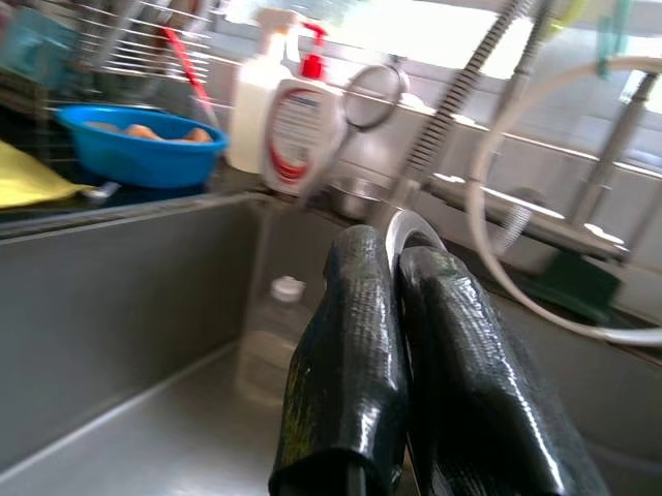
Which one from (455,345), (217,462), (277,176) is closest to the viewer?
(455,345)

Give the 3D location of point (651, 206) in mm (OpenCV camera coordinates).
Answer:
(269, -30, 350)

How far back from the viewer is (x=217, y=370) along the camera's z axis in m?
0.530

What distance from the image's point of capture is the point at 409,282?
76mm

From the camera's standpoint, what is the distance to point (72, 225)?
0.325 meters

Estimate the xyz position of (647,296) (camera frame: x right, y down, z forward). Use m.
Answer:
(0.291, 0.050, 0.383)

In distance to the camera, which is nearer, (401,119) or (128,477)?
(128,477)

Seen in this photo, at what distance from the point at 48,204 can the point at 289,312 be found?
24.1cm

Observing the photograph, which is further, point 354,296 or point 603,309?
point 603,309

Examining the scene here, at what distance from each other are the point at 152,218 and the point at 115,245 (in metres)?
0.040

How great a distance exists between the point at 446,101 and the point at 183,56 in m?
0.408

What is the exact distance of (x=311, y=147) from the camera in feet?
1.563

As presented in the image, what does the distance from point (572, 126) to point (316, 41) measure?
0.927 ft

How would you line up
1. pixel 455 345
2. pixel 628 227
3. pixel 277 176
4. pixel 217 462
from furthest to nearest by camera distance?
pixel 277 176, pixel 217 462, pixel 628 227, pixel 455 345

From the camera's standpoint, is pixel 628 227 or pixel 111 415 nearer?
pixel 628 227

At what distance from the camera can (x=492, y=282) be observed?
0.390m

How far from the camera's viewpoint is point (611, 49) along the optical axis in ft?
1.138

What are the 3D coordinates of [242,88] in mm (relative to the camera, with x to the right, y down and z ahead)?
(-113, -194, 523)

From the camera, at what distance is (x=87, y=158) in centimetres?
40.0

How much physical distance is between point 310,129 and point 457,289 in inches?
16.87

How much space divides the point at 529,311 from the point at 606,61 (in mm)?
217

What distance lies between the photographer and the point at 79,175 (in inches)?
15.97

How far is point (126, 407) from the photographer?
0.439 meters
